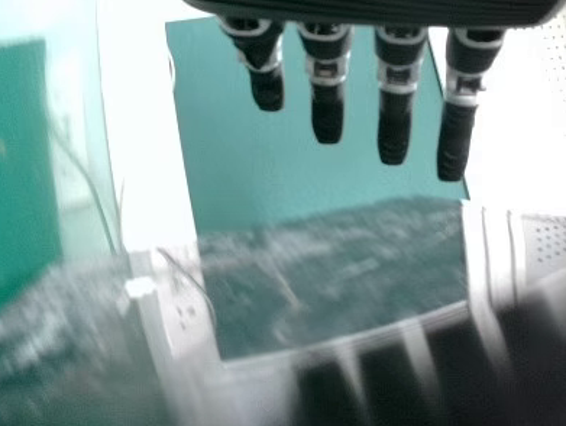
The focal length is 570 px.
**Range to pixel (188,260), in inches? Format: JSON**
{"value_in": 10.9}

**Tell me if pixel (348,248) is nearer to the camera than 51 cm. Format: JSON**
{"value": true}

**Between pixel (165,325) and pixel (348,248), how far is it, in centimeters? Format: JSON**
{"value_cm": 9.2}

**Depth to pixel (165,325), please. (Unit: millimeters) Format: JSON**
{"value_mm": 176}

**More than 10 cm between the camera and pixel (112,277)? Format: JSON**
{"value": true}

